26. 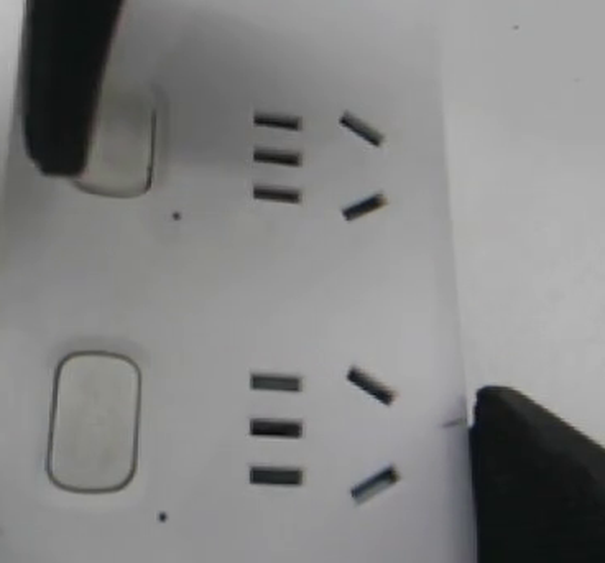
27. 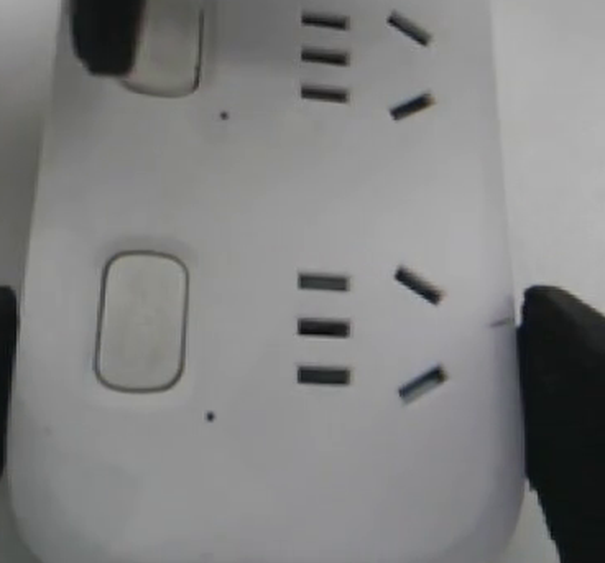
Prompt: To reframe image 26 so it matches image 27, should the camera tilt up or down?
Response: Down.

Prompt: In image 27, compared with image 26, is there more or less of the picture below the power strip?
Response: More.

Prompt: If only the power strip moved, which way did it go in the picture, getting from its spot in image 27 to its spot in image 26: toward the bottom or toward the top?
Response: Toward the bottom.

